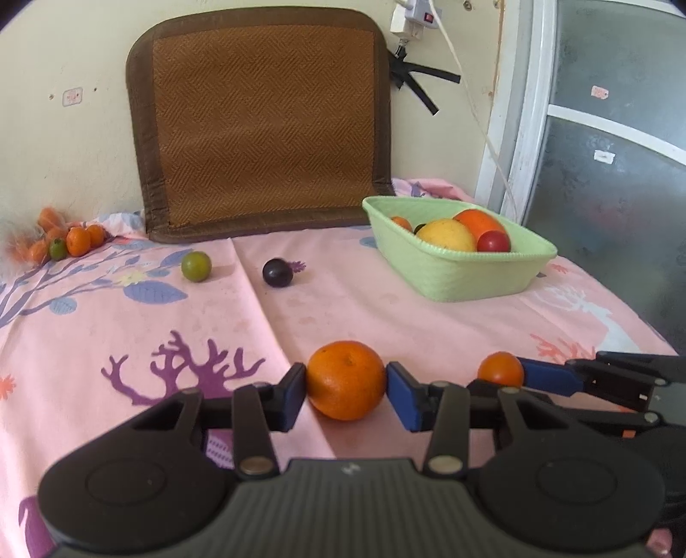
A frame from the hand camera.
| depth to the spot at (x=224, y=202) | 40.7 centimetres. |
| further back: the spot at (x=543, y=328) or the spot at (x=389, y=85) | The spot at (x=389, y=85). |
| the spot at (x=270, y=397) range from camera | 10.7 centimetres. |
